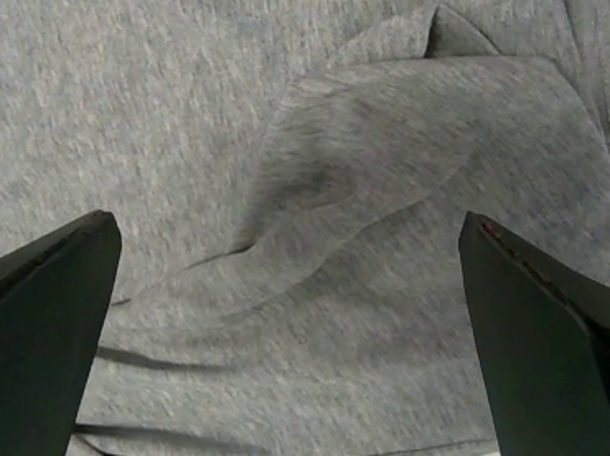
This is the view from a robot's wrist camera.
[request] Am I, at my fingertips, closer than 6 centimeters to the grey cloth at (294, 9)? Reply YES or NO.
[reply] NO.
